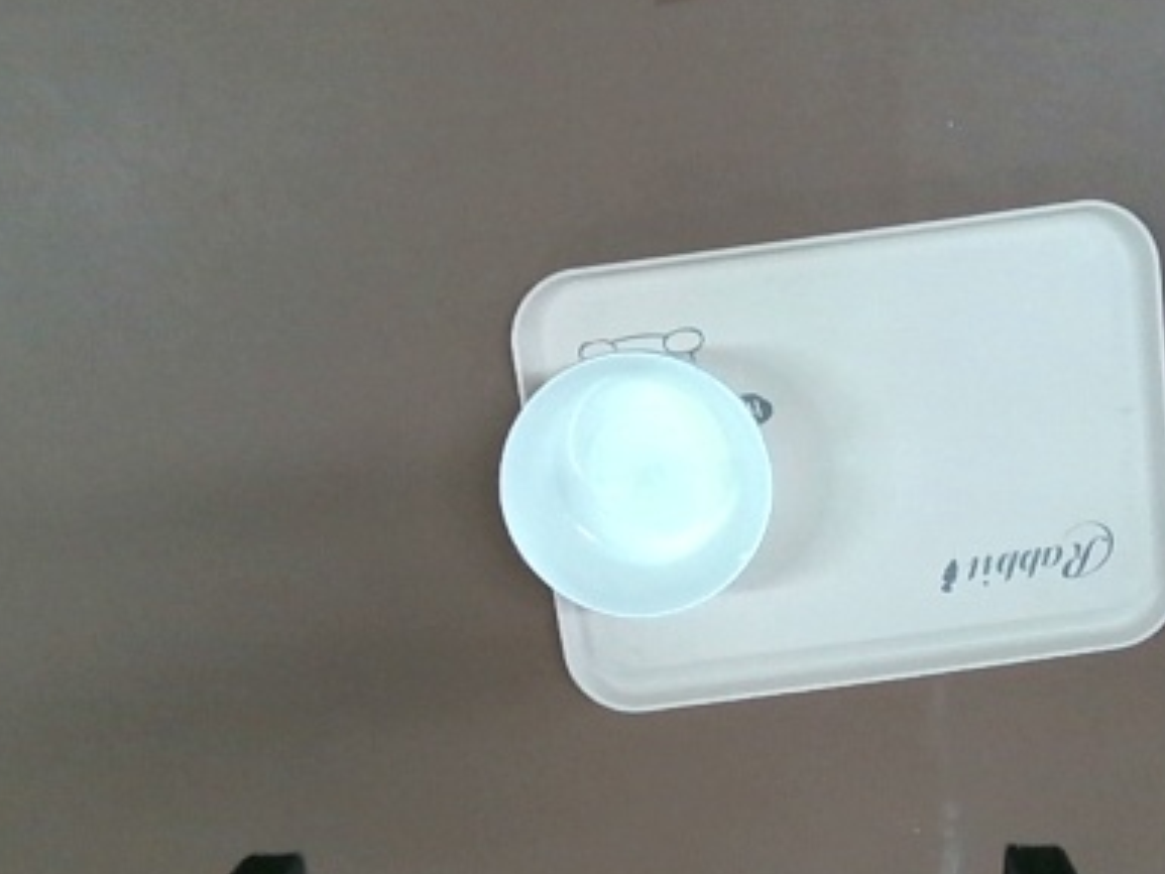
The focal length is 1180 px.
Prompt: What would you say the width of the white bowl at (x=636, y=476) is? Roughly is fine.
Response: Just about 12 cm.

